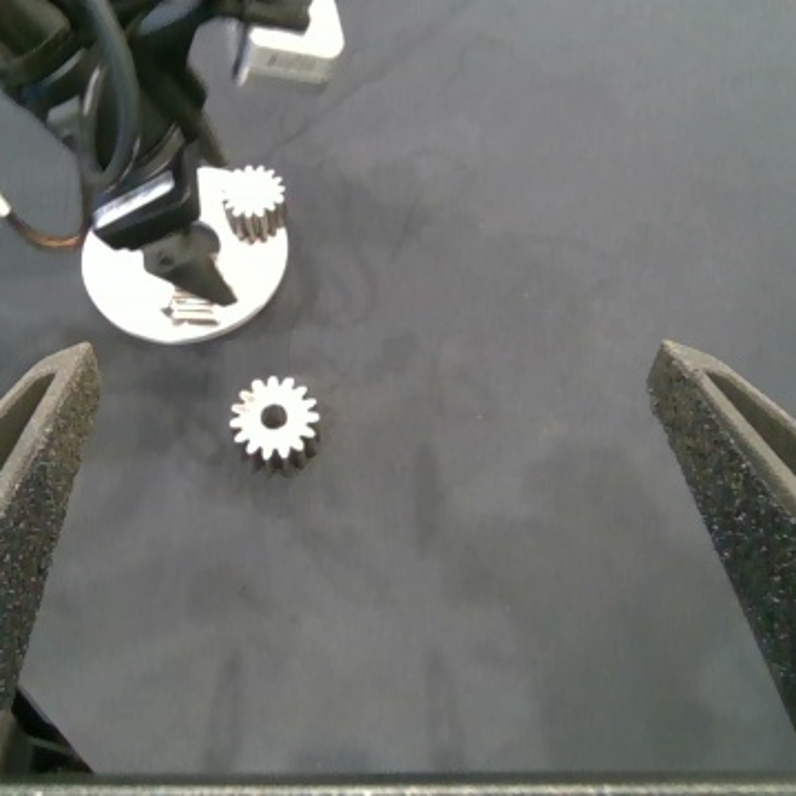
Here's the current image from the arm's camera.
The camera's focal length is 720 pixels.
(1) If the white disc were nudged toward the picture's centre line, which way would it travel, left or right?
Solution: right
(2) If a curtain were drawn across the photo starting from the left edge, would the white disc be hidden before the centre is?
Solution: yes
